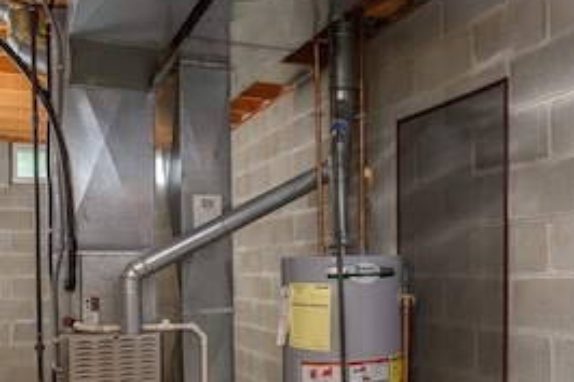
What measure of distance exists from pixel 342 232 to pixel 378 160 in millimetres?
586

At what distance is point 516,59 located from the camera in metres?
2.37

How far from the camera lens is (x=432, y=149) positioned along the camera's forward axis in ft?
9.10

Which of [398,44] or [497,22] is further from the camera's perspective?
[398,44]

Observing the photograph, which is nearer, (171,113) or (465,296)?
(465,296)

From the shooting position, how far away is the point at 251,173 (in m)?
4.97

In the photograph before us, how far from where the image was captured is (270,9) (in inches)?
101

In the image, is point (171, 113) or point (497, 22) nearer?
point (497, 22)

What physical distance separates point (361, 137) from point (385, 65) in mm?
343

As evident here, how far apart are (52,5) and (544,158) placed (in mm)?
2284

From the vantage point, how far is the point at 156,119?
3.42 metres

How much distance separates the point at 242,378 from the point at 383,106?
2.72 metres

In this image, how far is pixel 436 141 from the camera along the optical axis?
2.75 meters

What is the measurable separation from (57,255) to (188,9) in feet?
4.54

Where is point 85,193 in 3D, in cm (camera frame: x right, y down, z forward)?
(-94, 2, 307)

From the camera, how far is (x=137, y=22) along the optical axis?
271cm

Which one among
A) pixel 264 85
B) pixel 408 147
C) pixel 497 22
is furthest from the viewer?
pixel 264 85

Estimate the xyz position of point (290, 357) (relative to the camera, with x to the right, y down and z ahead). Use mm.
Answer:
(14, 711, 2708)

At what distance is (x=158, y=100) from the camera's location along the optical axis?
3.42 meters

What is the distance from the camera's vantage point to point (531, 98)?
2.28m

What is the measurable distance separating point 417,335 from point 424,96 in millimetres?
1035

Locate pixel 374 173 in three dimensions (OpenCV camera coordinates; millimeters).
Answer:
(426, -72, 3214)

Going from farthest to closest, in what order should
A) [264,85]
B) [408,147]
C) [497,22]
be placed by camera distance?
1. [264,85]
2. [408,147]
3. [497,22]
